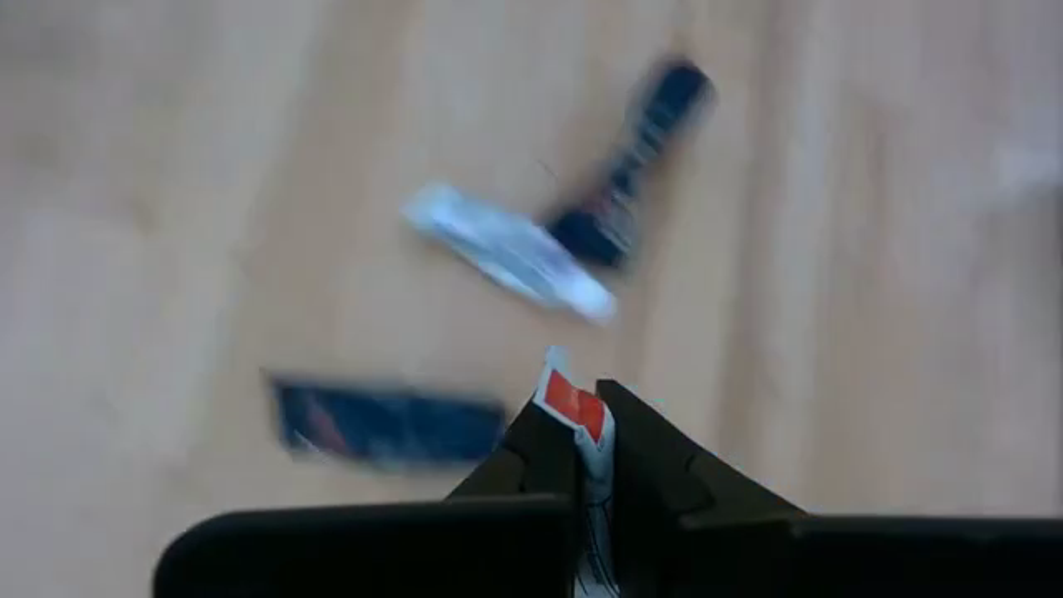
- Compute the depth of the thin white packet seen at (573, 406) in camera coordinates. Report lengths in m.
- Roughly 0.090 m
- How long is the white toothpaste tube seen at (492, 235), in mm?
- Roughly 116 mm
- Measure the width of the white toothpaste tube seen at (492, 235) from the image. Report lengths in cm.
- Roughly 3.3 cm
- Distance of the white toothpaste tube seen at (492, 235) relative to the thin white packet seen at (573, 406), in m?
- Roughly 0.173 m
